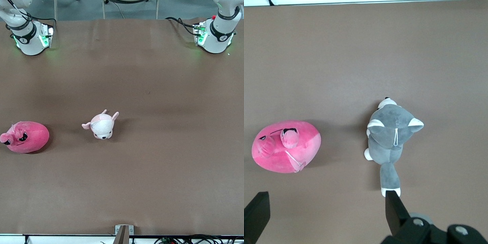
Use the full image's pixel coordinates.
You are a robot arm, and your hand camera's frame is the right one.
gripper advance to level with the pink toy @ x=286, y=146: 11.1 in
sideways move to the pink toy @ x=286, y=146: 4.3 in left
